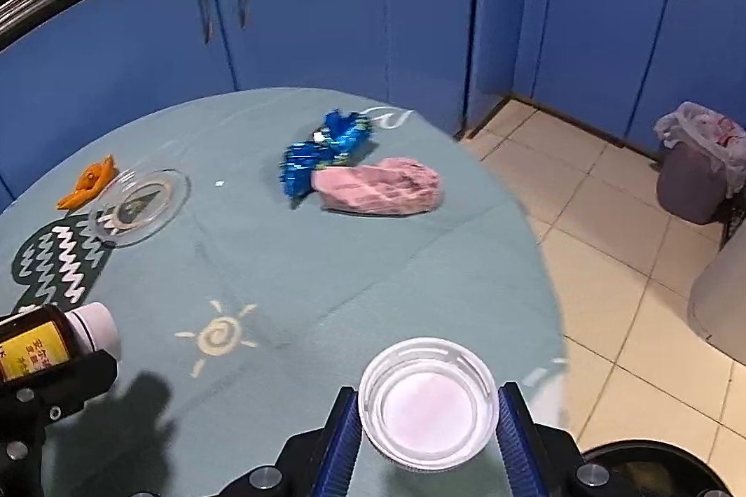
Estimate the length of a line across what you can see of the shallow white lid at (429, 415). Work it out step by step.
Physical span ≈ 4.0 cm
Opposite edges: (429, 337), (429, 472)
Apparent span = 472 − 337 = 135 px
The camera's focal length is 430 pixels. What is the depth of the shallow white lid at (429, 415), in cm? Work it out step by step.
Depth = focal length × physical span ÷ apparent span = 430 × 4.0 ÷ 135 = 12.7 cm
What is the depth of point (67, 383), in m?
0.109
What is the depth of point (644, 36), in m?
1.031
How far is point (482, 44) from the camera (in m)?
1.104
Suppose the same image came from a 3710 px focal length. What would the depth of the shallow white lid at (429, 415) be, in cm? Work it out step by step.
Depth = focal length × physical span ÷ apparent span = 3710 × 4.0 ÷ 135 = 109.9 cm
